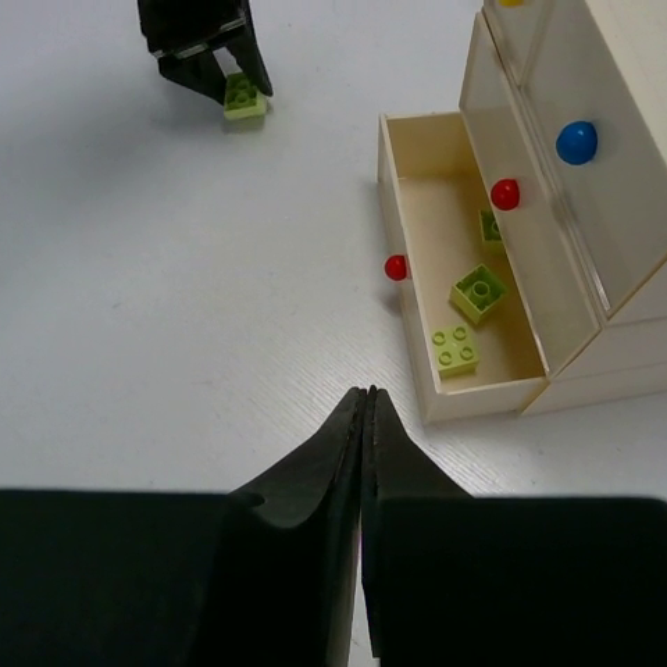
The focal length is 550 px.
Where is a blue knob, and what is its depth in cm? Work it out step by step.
Pixel: (577, 139)
Edge pixels: (576, 121), (576, 164)
Span in the image = 164 − 121 = 43 px
True span ≈ 1.8 cm
Depth = focal length × true span / span in the image = 550 × 1.8 / 43 = 23.0 cm
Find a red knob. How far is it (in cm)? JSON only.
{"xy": [506, 191], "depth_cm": 32.8}
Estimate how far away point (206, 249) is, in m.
0.446
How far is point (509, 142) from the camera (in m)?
0.329
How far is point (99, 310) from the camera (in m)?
0.421
